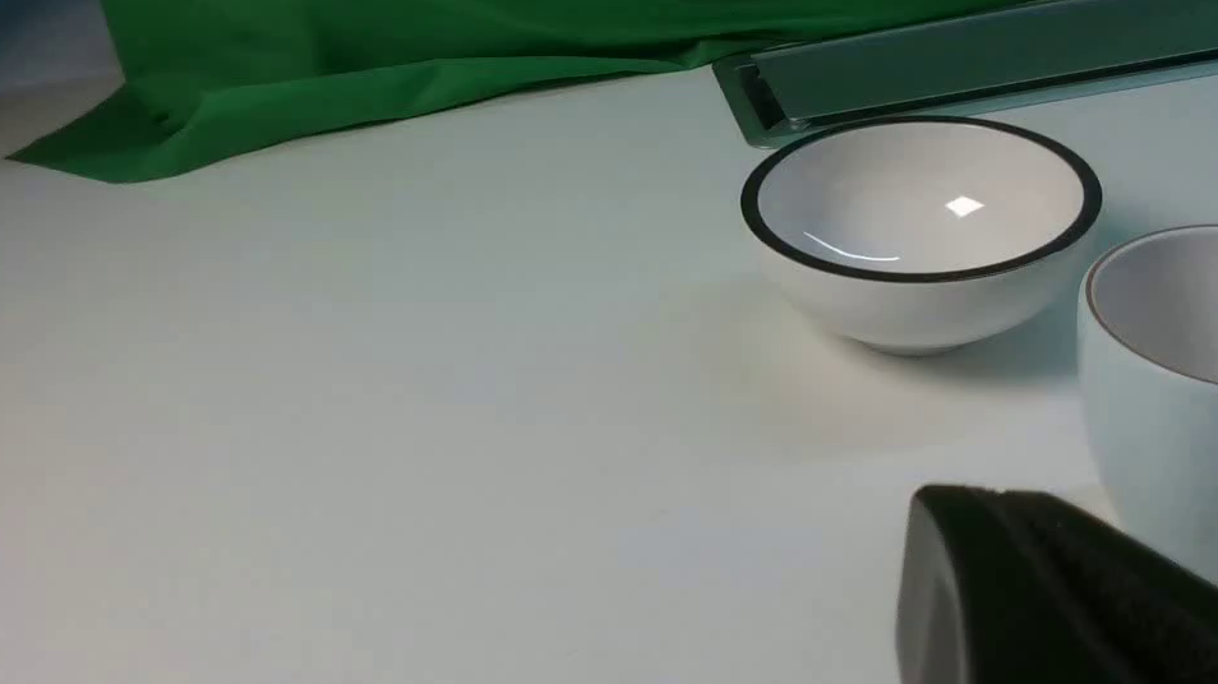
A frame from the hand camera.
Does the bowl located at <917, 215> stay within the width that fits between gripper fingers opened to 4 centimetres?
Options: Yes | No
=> No
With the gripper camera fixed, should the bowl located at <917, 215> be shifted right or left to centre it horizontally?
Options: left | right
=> left
